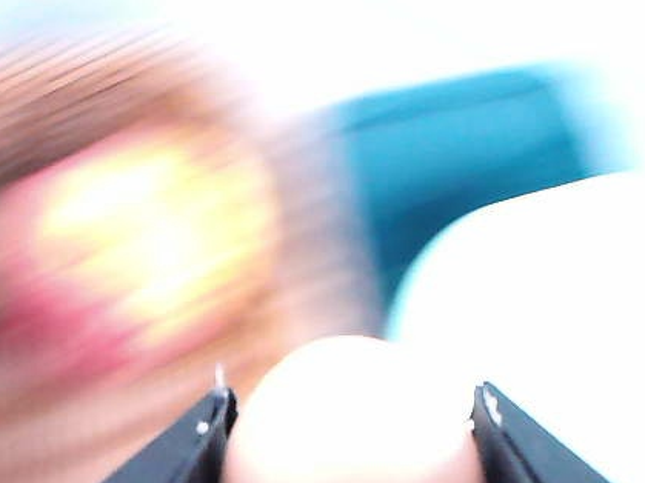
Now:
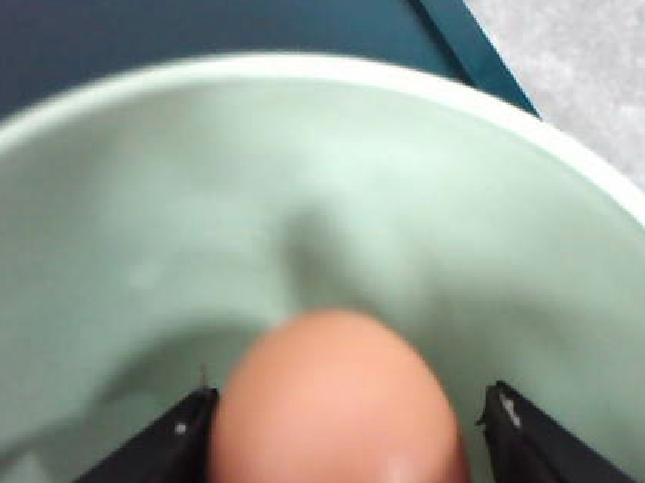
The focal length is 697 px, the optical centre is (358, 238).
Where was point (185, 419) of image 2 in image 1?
on the gripper
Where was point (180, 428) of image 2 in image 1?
on the gripper
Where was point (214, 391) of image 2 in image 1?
on the gripper
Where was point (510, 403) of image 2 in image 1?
on the gripper
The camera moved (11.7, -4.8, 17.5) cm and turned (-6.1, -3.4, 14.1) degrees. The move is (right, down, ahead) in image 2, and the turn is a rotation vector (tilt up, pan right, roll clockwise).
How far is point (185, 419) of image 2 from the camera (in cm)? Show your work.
Match in image 1: it moves with the camera, so can't triangulate
Estimated depth ≈ 11.1 cm
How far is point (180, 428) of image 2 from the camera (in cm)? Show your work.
Match in image 1: it moves with the camera, so can't triangulate
Estimated depth ≈ 10.8 cm
